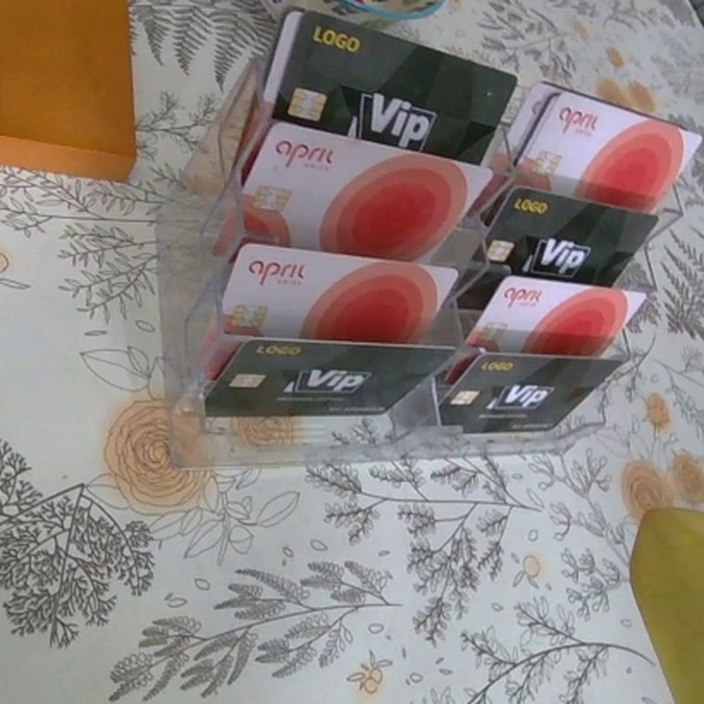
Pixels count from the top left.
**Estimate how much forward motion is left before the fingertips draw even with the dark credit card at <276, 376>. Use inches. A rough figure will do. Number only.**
5

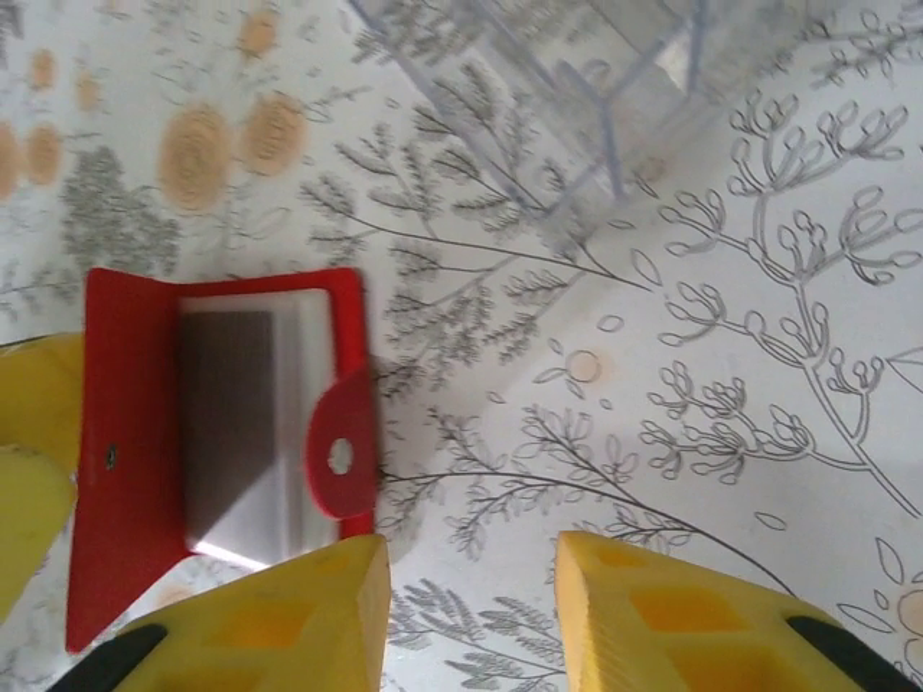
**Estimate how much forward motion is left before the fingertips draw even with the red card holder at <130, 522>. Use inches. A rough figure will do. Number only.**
3

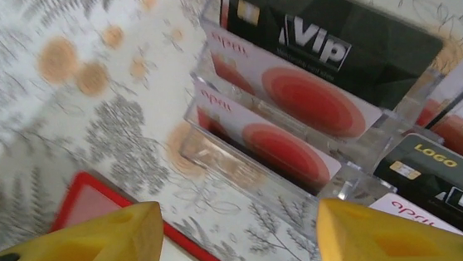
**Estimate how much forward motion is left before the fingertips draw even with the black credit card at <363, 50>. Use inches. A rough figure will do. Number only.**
2

